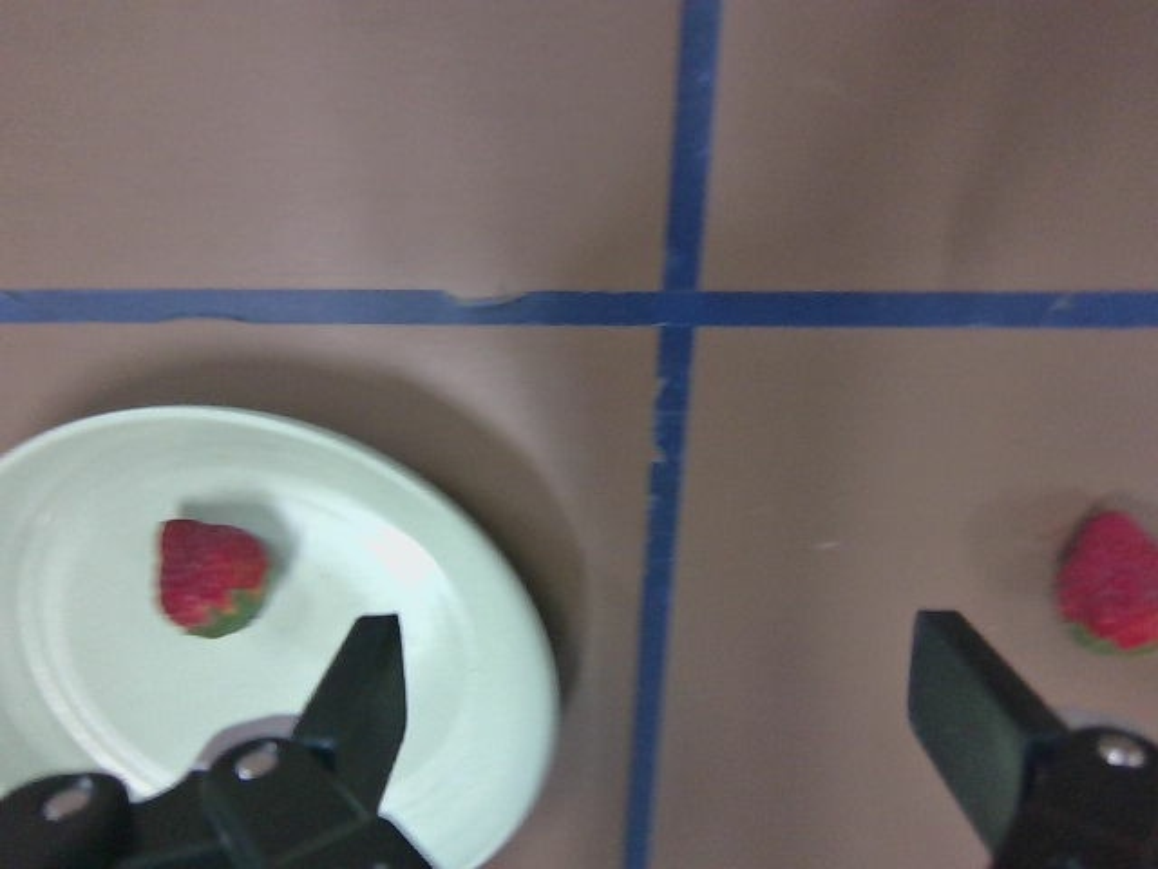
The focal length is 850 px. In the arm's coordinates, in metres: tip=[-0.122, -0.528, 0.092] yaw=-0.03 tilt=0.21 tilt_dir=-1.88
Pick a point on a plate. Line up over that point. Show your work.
Plate: pixel (105, 687)
Spot straight below the gripper: (657, 440)
Error right in the image ≈ -0.184 m
Error up in the image ≈ -0.090 m
Image right, in the arm's axes = (cos(yaw), sin(yaw)) = (cos(-0.03), sin(-0.03)) = (1.000, -0.030)
Image up, in the arm's axes = (-sin(yaw), cos(yaw)) = (0.030, 1.000)
Move = error right · image right + error up · image up = -0.184 · (1.000, -0.030) + (-0.090) · (0.030, 1.000) = (-0.187, -0.084) m
Target = tip + move = (-0.122, -0.528) + (-0.187, -0.084) = (-0.309, -0.612) m
Distance to move = √((-0.187)² + (-0.084)²) = 0.205 m
Lined up before moving (within 0.02 m)? 0.205 ≥ 0.02, so no
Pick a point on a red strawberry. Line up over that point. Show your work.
Red strawberry: pixel (214, 565)
Spot straight below the gripper: (657, 440)
Error right in the image ≈ -0.125 m
Error up in the image ≈ -0.030 m
Image right, in the arm's axes = (cos(yaw), sin(yaw)) = (cos(-0.03), sin(-0.03)) = (1.000, -0.030)
Image up, in the arm's axes = (-sin(yaw), cos(yaw)) = (0.030, 1.000)
Move = error right · image right + error up · image up = -0.125 · (1.000, -0.030) + (-0.030) · (0.030, 1.000) = (-0.126, -0.026) m
Target = tip + move = (-0.122, -0.528) + (-0.126, -0.026) = (-0.248, -0.554) m
Distance to move = √((-0.126)² + (-0.026)²) = 0.129 m
Lined up before moving (within 0.02 m)? 0.129 ≥ 0.02, so no
